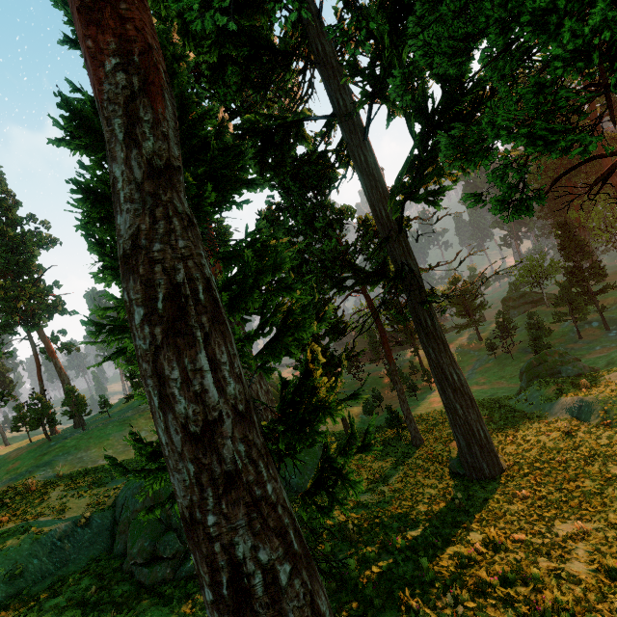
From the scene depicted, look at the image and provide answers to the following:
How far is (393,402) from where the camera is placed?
4706 centimetres

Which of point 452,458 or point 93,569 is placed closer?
point 93,569

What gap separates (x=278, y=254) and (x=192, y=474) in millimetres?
3944

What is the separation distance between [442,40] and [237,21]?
49.7ft

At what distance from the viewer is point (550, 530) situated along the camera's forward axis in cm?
1121

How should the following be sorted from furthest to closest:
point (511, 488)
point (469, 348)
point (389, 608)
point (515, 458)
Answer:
point (469, 348) > point (515, 458) > point (511, 488) > point (389, 608)

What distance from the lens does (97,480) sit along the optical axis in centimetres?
2034

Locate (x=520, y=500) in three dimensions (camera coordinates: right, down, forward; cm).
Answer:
(975, 886, 1422)

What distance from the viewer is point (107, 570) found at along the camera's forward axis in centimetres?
1209

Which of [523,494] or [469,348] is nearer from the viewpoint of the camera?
[523,494]

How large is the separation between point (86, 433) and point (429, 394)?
45666 millimetres

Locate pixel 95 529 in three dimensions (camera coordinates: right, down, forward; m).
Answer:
(-10.18, 10.60, 14.77)

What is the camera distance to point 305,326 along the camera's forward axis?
6.27 m

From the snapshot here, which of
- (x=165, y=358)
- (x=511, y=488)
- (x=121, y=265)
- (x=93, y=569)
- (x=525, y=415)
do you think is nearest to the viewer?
(x=165, y=358)

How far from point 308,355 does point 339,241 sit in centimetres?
1935

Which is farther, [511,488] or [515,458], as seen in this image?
[515,458]

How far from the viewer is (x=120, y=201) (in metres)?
2.54

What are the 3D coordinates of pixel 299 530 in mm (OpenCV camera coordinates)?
(-78, 1903, 2643)

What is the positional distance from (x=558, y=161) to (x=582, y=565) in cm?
7058

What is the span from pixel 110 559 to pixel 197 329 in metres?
16.7

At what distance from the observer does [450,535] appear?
37.7 ft

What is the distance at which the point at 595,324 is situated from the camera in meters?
45.3

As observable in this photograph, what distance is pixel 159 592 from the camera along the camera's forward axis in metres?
10.4
